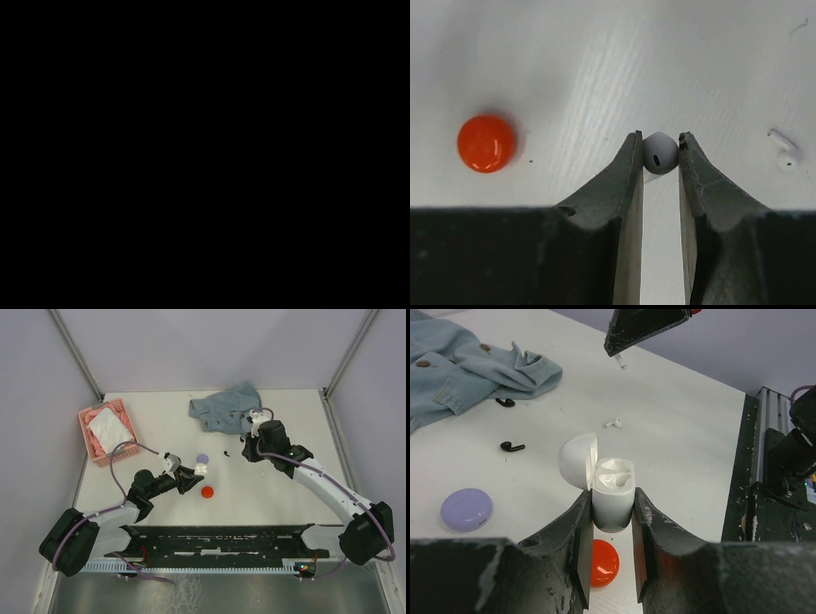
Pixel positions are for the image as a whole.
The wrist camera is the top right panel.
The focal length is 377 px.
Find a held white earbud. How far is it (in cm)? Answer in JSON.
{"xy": [660, 153], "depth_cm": 13.9}
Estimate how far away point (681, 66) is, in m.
0.290
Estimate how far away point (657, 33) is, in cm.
29.1
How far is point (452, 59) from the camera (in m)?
0.324
